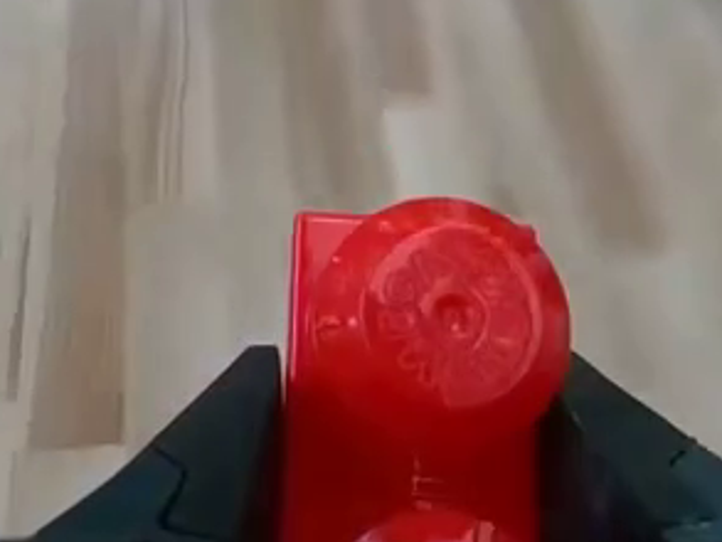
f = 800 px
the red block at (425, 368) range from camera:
3.1 inches
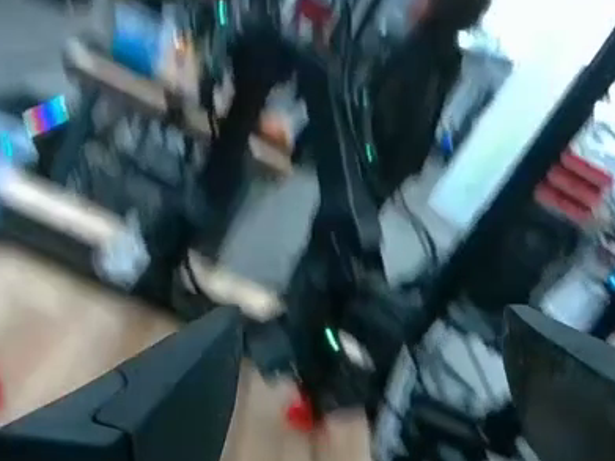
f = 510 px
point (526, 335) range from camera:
3.6 inches
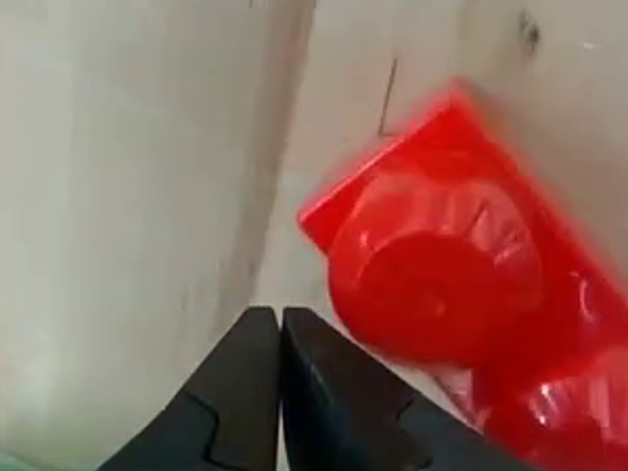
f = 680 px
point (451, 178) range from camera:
3.8 inches
